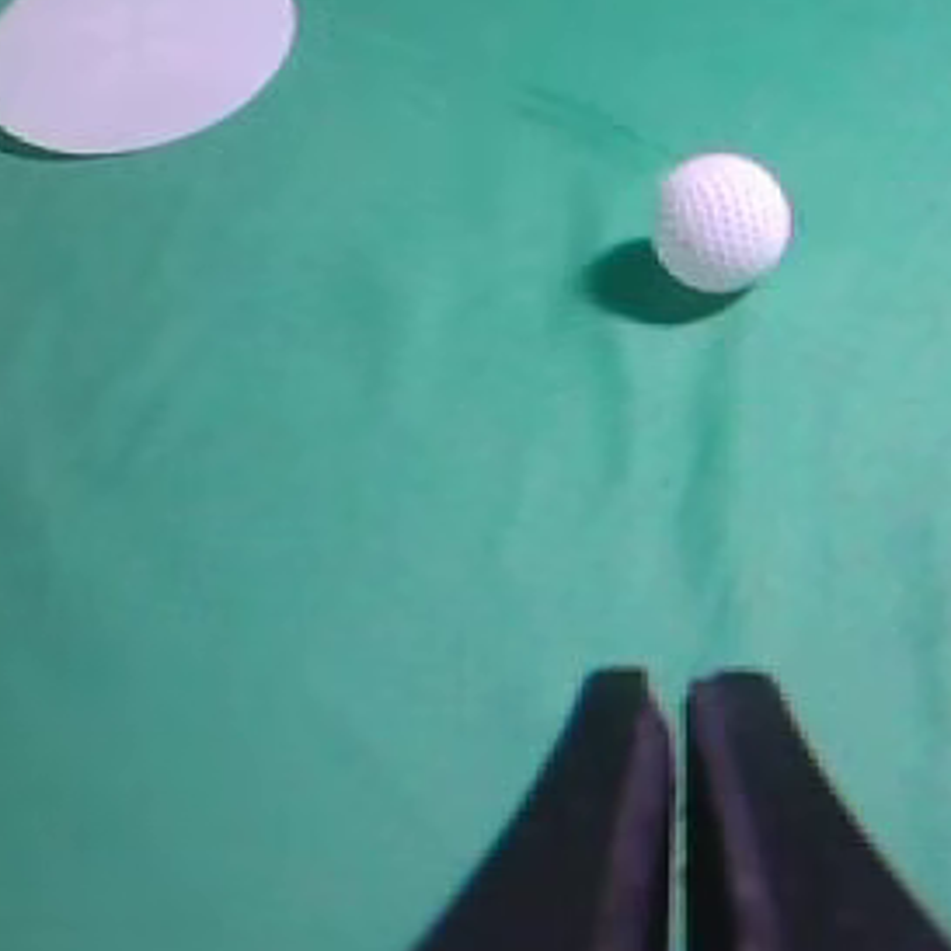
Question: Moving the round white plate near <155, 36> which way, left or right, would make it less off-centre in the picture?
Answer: right

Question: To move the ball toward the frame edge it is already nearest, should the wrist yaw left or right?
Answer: left

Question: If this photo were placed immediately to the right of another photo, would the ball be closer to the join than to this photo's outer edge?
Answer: no

